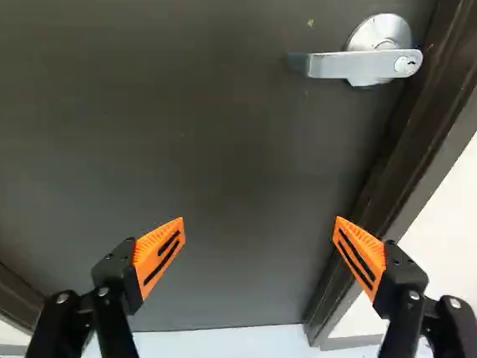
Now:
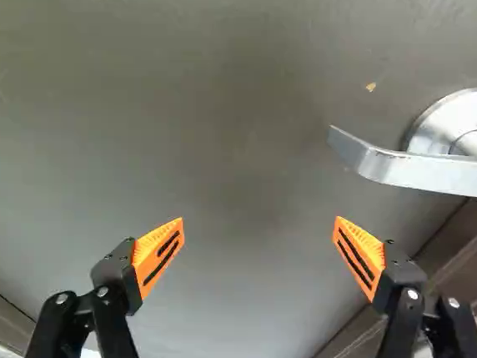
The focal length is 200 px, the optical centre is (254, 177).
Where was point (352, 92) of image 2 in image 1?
[298, 27]
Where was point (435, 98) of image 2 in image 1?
[355, 26]
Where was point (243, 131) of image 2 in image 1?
[227, 69]
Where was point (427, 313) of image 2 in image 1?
on the gripper
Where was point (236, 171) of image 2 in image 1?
[226, 106]
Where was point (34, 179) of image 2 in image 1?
[63, 141]
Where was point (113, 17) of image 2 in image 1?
out of view
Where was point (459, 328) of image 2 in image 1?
on the gripper
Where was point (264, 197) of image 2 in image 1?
[251, 126]
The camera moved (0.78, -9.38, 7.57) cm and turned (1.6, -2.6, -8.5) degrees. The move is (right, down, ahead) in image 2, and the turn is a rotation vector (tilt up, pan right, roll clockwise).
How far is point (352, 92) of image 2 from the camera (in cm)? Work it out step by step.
In image 1: (298, 27)
Lens distortion: small
Corrected for the turn = (298, 27) rotated by (-1.6, 2.6, 8.5) degrees = (328, 42)
Disparity in y = 42 - 92 = -50 px
Pixels from centre = 42 - 177 = -135 px
Depth = (focal length · move down - pixels from centre · move ahead) / disparity = (200 · (-9.38) - (-135) · 7.57) / (-50) = (-1876 - (-1021.95)) / (-50) = -854.05 / (-50) = 17.1 cm
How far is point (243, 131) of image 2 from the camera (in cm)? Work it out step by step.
In image 1: (227, 69)
Lens distortion: small
Corrected for the turn = (227, 69) rotated by (-1.6, 2.6, 8.5) degrees = (252, 74)
Disparity in y = 74 - 131 = -57 px
Pixels from centre = 74 - 177 = -103 px
Depth = (focal length · move down - pixels from centre · move ahead) / disparity = (200 · (-9.38) - (-103) · 7.57) / (-57) = (-1876 - (-779.71)) / (-57) = -1096.29 / (-57) = 19.2 cm
